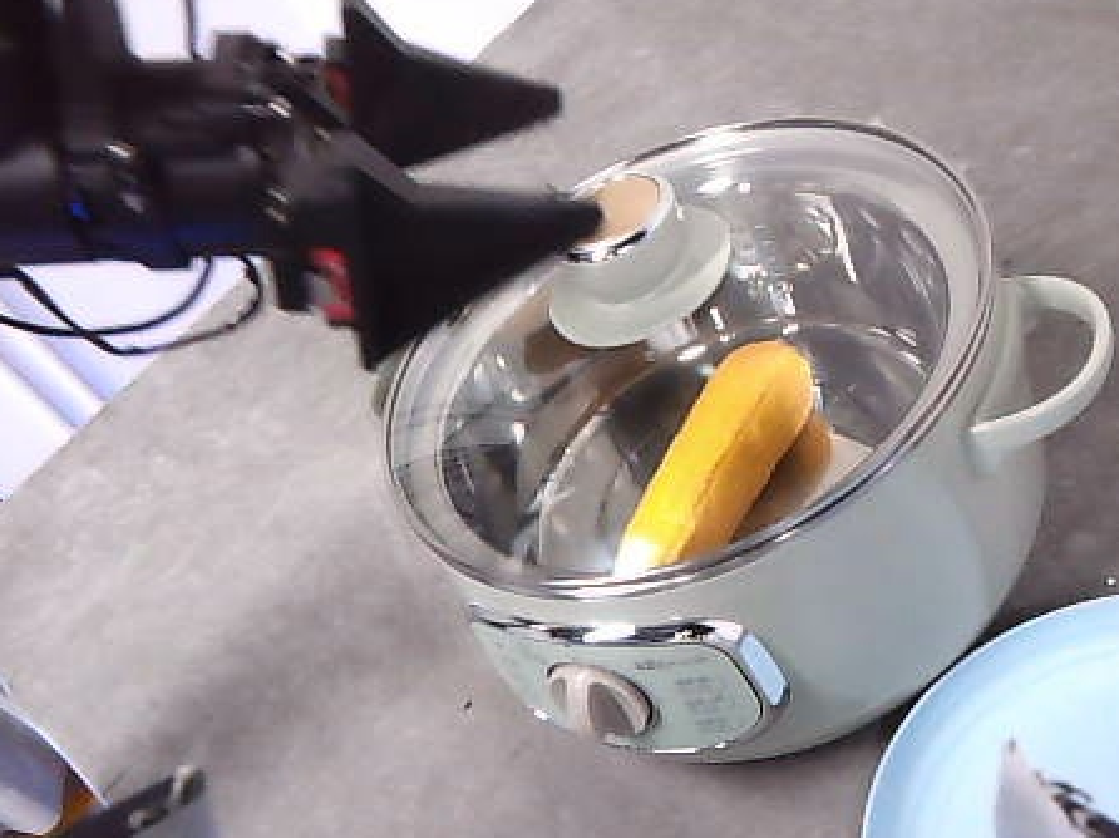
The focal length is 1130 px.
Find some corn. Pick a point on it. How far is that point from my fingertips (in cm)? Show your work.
Where the fingertips would meet: pixel (613, 799), depth ≈ 13.4 cm
Corn: pixel (753, 407), depth ≈ 45.5 cm
Forward = object depth − fingertip depth = 45.5 − 13.4 = 32.1 cm
Right of the fingertips ≈ 5.6 cm
Down from the fingertips ≈ -9.6 cm
Straight-line distance = √(forward² + right² + down²) = √(32.1² + 5.6² + (-9.6)²) = 34.0 cm
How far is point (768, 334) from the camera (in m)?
0.504
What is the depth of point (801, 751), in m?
0.457
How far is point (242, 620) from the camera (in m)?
0.643
